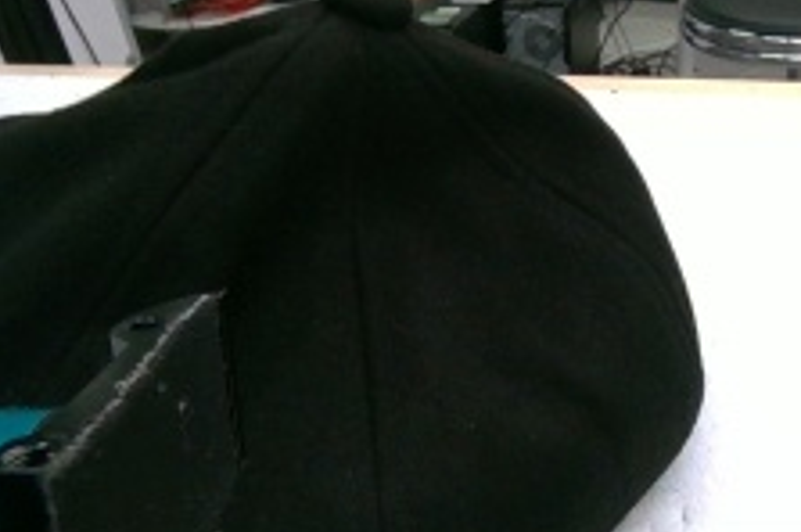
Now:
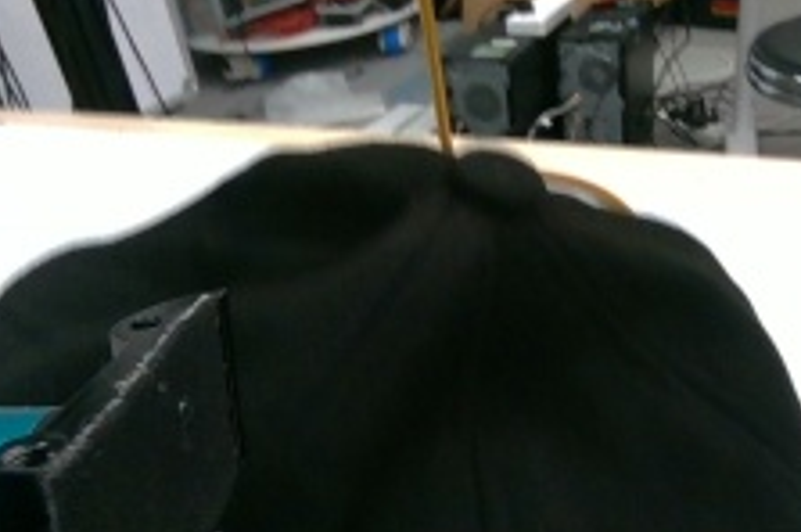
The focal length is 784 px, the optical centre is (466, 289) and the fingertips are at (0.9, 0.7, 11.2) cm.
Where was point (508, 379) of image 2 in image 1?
[382, 174]
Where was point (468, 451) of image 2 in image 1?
[346, 236]
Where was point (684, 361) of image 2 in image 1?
[545, 166]
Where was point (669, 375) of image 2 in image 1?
[531, 177]
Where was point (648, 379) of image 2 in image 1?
[512, 179]
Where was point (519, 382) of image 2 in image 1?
[392, 178]
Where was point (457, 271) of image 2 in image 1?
[328, 67]
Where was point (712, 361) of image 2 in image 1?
[572, 167]
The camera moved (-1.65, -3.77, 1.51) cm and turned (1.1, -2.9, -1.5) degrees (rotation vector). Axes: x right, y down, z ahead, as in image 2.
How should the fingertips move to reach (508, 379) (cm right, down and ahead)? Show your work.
Same point in image 1: (382, 174)
Lens distortion: small
With the camera's turn undone = (382, 174) rotated by (-1.1, 2.9, 1.5) degrees = (425, 188)
Disparity in y = 188 - 379 = -191 px
Pixels from centre = 188 - 289 = -101 px
Depth = (focal length · move down - pixels from centre · move ahead) / disparity = (784 · (-3.77) - (-101) · 1.51) / (-191) = (-2955.68 - (-152.51)) / (-191) = -2803.17 / (-191) = 14.7 cm
Right of the camera = (x - centre x) · depth / focal length = (508 - 466) · 14.7 / 784 = 0.8 cm
Down from the camera = (y - centre y) · depth / focal length = (379 - 289) · 14.7 / 784 = 1.7 cm
Offset = (right, down, depth) - fingertips = (0.8, 1.7, 14.7) - (0.9, 0.7, 11.2) = (-0.1, 1.0, 3.5) cm
Would closing now pinch that exact spot? no
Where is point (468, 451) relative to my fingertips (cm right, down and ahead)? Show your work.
Same point in image 1: (346, 236)
Lens distortion: small
With the camera's turn undone = (346, 236) rotated by (-1.1, 2.9, 1.5) degrees = (388, 249)
Disparity in y = 249 - 451 = -202 px
Pixels from centre = 249 - 289 = -40 px
Depth = (focal length · move down - pixels from centre · move ahead) / disparity = (784 · (-3.77) - (-40) · 1.51) / (-202) = (-2955.68 - (-60.4)) / (-202) = -2895.28 / (-202) = 14.3 cm
Right of the camera = (x - centre x) · depth / focal length = (468 - 466) · 14.3 / 784 = 0.0 cm
Down from the camera = (y - centre y) · depth / focal length = (451 - 289) · 14.3 / 784 = 3.0 cm
Offset = (right, down, depth) - fingertips = (0.0, 3.0, 14.3) - (0.9, 0.7, 11.2) = (-0.9, 2.3, 3.1) cm
Would closing now pinch that exact spot? no
